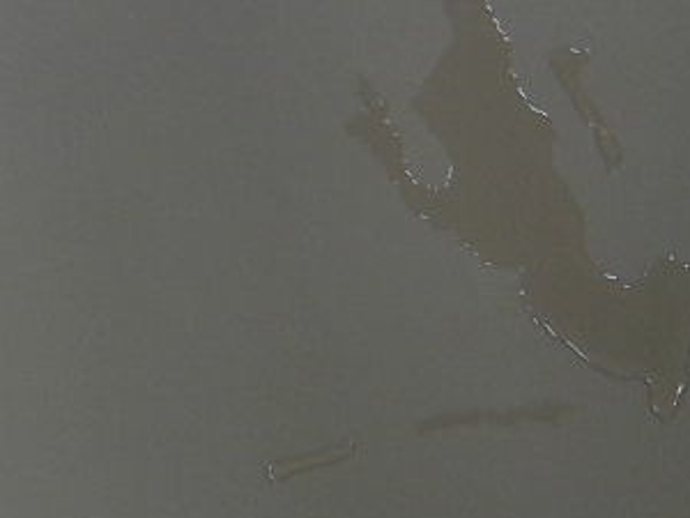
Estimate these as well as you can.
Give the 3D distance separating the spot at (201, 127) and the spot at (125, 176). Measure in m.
0.038 m.
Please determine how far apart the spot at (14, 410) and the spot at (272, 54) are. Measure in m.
0.187 m.
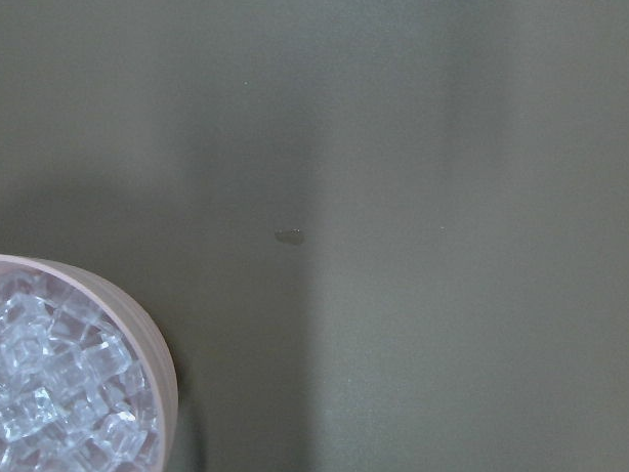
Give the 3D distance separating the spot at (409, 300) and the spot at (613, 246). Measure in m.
0.144 m.
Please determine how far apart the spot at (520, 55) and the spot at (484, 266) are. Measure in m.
0.147 m.
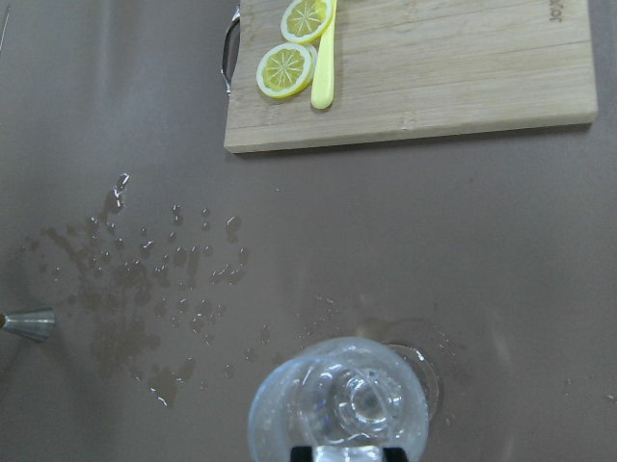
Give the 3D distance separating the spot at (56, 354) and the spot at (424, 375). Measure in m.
0.394 m.
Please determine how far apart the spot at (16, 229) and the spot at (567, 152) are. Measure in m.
0.608 m.
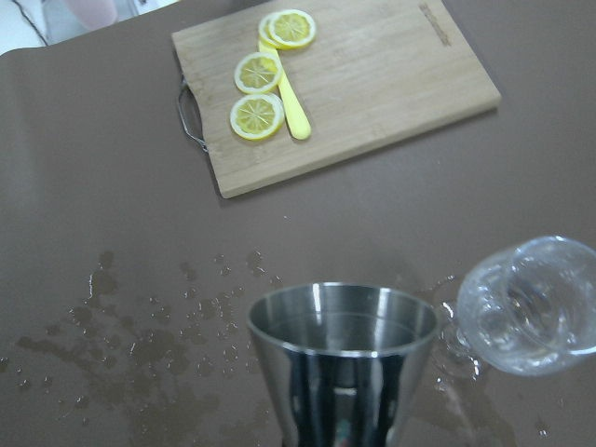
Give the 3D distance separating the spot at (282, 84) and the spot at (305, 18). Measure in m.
0.100 m.
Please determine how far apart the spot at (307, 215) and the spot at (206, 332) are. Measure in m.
0.159 m.
